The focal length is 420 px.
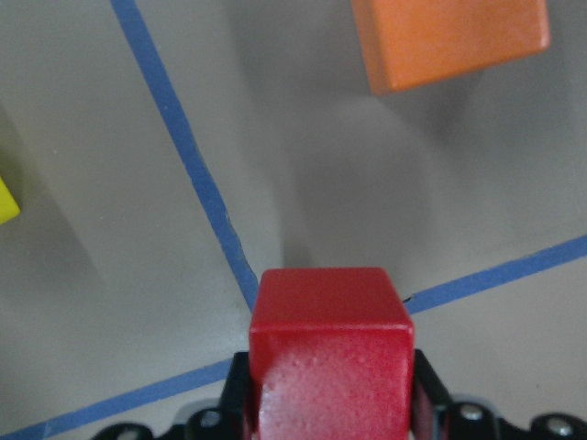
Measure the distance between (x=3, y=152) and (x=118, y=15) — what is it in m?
0.08

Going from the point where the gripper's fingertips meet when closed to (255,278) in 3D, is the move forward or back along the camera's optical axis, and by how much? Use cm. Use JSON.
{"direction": "forward", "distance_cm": 4.3}

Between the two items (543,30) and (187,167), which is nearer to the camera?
(543,30)

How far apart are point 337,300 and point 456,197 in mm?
82

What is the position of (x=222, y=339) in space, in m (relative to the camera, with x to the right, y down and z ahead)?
(-0.038, 0.061, 0.211)

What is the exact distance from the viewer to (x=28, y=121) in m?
0.19

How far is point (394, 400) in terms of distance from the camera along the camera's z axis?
12.9cm

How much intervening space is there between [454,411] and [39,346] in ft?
0.67

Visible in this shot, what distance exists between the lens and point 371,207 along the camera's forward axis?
19.1 centimetres

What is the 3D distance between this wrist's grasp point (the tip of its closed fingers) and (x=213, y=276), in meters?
0.07

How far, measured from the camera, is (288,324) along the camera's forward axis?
12.7 centimetres

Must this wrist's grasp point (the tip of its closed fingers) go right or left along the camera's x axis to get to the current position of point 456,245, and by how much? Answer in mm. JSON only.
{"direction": "right", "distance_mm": 61}

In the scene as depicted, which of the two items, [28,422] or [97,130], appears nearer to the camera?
[97,130]

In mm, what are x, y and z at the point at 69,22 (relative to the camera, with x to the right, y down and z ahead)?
(-97, -82, 178)

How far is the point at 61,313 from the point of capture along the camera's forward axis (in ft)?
0.70

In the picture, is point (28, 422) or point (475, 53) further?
point (28, 422)

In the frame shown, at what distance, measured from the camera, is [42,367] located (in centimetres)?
22.1

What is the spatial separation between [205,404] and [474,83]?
0.20 meters

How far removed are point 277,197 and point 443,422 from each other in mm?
112

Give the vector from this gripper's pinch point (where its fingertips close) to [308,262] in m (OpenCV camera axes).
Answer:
(-0.006, -0.039, 0.040)

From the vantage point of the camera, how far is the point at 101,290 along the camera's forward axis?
208mm

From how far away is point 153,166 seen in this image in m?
0.19

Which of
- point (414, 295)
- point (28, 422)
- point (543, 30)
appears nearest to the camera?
point (543, 30)

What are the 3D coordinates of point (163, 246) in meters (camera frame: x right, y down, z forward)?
(-0.064, 0.014, 0.201)

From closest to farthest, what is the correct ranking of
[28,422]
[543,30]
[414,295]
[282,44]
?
[543,30] → [282,44] → [414,295] → [28,422]

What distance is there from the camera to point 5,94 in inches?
7.36

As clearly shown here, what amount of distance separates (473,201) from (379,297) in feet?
0.25
